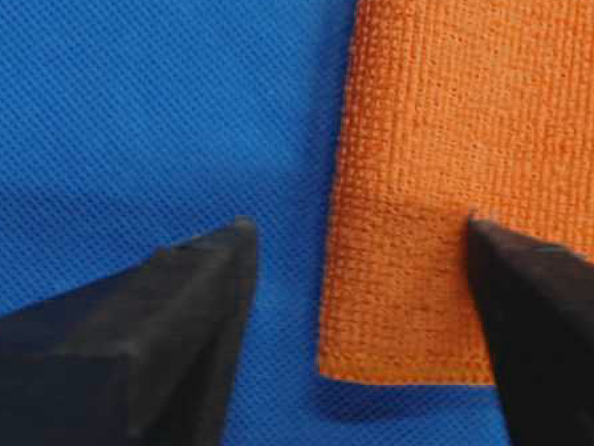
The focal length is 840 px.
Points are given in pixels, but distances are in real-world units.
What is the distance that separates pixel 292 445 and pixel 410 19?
0.086 m

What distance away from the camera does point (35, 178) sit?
163 millimetres

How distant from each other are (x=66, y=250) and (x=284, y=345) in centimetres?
4.6

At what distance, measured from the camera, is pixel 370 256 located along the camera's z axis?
0.170m

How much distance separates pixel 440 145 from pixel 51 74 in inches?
2.96

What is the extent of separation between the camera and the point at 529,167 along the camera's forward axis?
171 mm

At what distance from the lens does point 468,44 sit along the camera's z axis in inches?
6.23

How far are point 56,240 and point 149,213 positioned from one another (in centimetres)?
1.8

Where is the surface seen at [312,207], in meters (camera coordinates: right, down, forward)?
(0.003, -0.003, 0.166)

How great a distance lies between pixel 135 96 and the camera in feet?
0.534

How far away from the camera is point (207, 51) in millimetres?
163

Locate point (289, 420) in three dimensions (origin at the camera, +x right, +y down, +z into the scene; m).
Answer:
(-0.001, 0.039, 0.168)

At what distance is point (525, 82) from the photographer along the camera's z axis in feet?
0.527

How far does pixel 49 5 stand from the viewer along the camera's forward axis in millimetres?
161

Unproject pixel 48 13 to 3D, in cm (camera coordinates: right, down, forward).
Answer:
(-4.7, -4.0, 16.1)

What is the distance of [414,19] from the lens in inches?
6.16

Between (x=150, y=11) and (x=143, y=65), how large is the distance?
10mm

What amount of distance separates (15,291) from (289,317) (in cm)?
5.3
